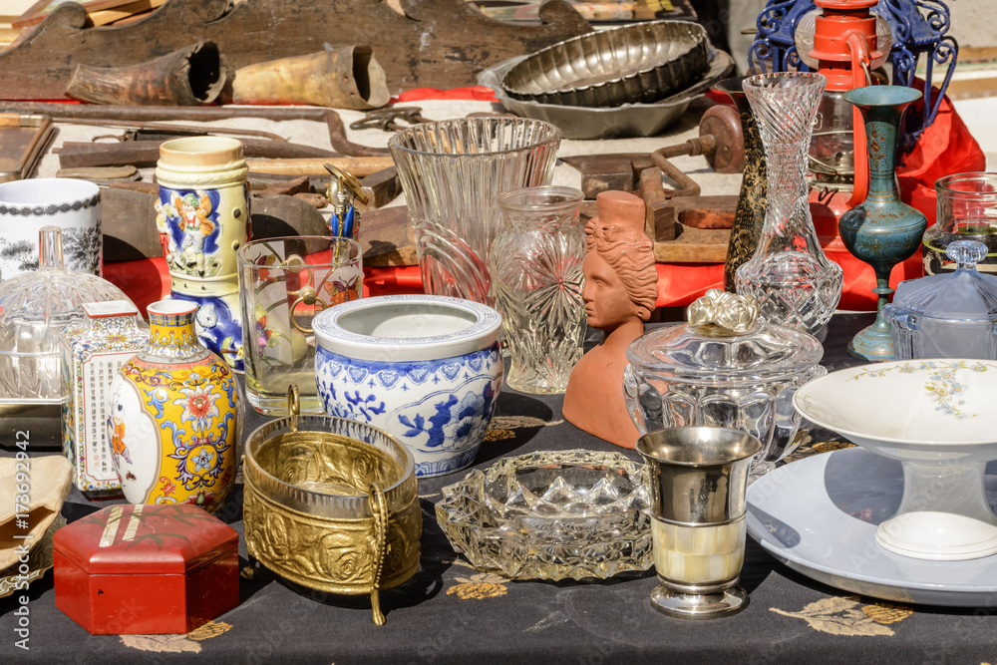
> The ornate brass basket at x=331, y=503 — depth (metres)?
Depth: 0.994 metres.
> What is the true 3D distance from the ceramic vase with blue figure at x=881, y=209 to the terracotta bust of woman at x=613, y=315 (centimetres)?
Just about 26.8 centimetres.
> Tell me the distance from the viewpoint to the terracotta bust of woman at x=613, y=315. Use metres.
Close to 1.200 metres.
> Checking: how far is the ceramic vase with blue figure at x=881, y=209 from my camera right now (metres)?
Estimated at 1.318 metres.
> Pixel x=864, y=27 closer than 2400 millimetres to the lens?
Yes.
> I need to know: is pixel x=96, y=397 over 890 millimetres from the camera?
Yes.
